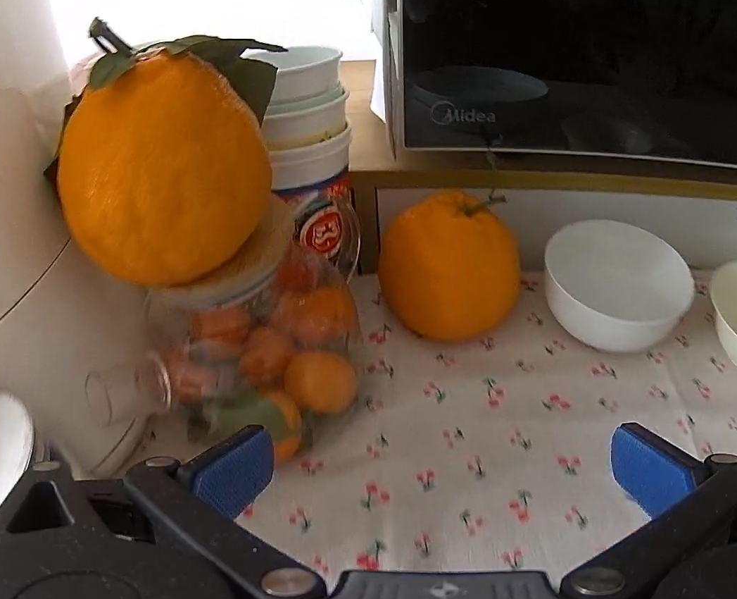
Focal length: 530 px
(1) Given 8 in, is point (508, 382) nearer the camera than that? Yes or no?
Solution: No.
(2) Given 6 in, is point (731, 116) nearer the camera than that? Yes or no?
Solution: No.
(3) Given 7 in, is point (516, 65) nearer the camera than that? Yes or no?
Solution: No.
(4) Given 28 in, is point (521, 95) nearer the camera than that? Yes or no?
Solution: Yes.
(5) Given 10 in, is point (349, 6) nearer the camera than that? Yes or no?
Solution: No.
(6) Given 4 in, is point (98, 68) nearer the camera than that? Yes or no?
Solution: No.
